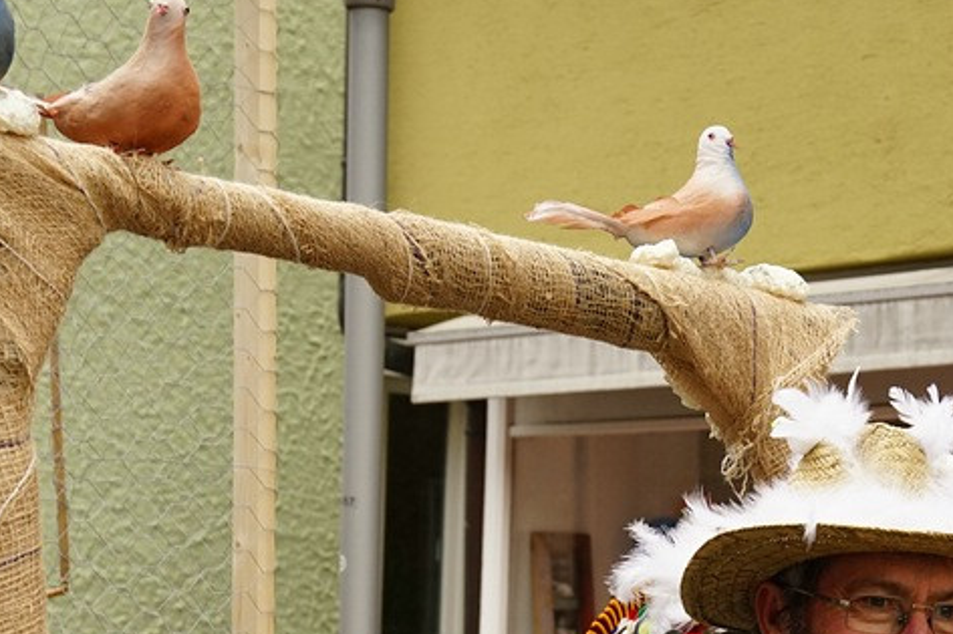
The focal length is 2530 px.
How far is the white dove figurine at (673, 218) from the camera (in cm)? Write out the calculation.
Endpoints: (529, 221), (729, 131)
True size ≈ 33.8 cm
Size in the image = sqrt((729 - 529)^2 + (221 - 131)^2) = 219 px
Depth = focal length * true size / size in the image = 2530 * 33.8 / 219 = 390.5 cm
